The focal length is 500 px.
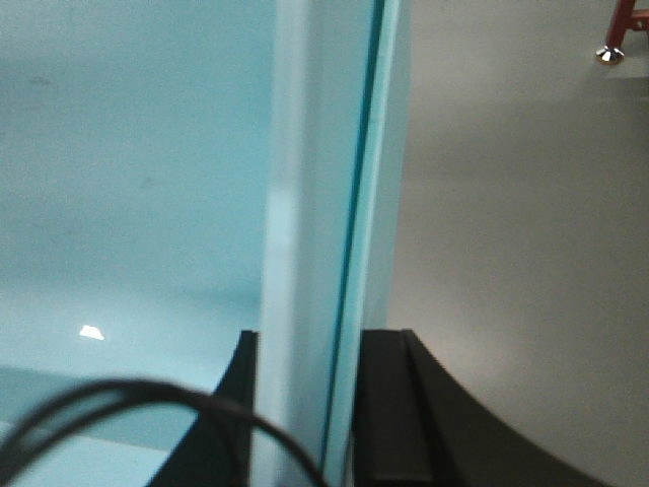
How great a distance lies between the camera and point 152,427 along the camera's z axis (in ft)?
0.742

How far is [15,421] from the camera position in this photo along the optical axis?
23.0 cm

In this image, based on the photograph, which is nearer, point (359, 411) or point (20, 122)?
point (359, 411)

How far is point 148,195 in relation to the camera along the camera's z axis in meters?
0.180

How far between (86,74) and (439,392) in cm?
17.3

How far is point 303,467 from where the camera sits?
87 millimetres

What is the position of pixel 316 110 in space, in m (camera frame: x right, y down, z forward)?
(-0.001, -0.019, 0.081)

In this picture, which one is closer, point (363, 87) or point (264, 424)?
point (264, 424)

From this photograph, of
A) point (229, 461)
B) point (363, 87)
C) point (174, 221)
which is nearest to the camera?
point (229, 461)

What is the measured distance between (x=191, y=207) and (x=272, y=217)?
10.8cm

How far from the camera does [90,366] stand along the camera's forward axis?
0.215m

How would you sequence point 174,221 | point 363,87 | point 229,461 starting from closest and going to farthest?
point 229,461 → point 363,87 → point 174,221

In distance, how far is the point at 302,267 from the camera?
7.9 cm

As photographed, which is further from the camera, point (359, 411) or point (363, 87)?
point (363, 87)

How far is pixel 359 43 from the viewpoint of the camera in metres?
0.106

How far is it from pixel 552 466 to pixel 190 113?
0.153 meters

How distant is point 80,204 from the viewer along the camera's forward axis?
0.633 feet

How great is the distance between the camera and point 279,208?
0.251 feet

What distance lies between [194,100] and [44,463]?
0.180 m

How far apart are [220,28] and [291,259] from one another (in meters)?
0.139

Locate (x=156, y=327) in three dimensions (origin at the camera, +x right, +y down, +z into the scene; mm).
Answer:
(-66, 40, 201)

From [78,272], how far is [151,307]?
0.115ft

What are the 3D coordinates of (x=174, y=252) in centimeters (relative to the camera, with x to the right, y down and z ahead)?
(-5.4, 0.9, 18.5)
